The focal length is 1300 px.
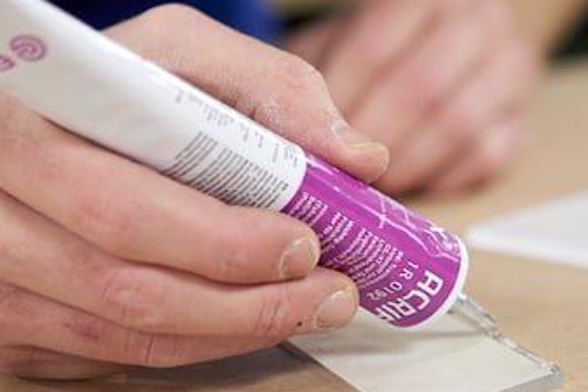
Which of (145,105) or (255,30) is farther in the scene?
(255,30)

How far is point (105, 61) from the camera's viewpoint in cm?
39

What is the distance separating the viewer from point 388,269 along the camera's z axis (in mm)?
469

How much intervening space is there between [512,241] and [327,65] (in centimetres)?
17

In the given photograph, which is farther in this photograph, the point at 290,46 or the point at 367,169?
the point at 290,46

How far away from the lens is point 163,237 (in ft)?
1.41

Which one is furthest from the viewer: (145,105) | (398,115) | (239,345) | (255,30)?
(255,30)

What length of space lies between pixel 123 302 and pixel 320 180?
0.08 meters

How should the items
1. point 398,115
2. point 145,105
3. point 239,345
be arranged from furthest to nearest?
point 398,115 > point 239,345 > point 145,105

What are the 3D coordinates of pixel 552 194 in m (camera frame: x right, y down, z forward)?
(0.15, 0.00, 0.75)

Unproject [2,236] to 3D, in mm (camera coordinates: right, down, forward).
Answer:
(-100, 14, 451)

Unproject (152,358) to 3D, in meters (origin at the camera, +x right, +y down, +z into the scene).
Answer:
(-0.05, 0.06, 0.47)

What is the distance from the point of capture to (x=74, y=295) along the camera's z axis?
45 cm

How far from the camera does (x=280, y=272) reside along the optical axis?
1.46 ft

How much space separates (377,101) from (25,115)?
1.13ft

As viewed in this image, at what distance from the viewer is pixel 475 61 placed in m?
0.79

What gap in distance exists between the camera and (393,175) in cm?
74

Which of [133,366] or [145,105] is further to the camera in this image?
[133,366]

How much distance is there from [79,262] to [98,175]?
41 millimetres

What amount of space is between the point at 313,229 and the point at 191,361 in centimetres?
7

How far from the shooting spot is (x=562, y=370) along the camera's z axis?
0.50 metres

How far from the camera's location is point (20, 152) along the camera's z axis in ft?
1.42

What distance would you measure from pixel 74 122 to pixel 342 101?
0.35 meters
